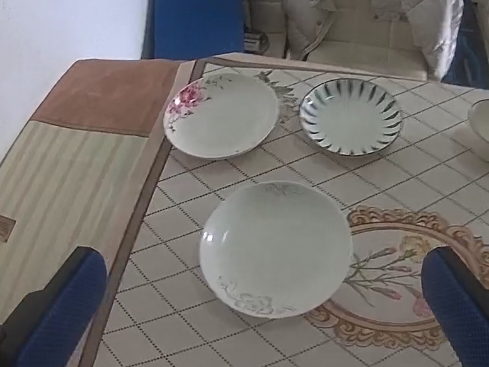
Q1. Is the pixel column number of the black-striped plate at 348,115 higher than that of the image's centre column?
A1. yes

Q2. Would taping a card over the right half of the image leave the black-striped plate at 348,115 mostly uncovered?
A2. no

